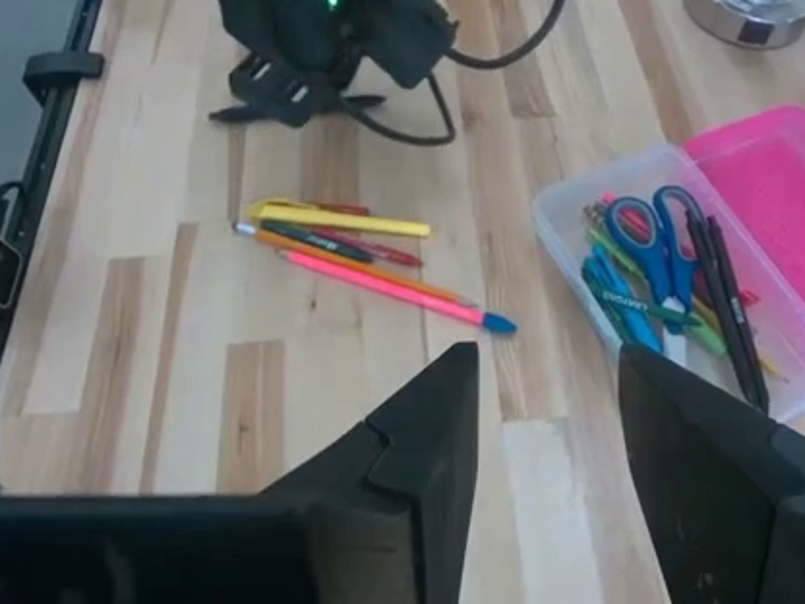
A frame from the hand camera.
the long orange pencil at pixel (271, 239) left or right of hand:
Left
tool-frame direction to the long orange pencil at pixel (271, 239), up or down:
Down
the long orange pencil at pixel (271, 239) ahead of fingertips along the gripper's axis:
34.0 cm
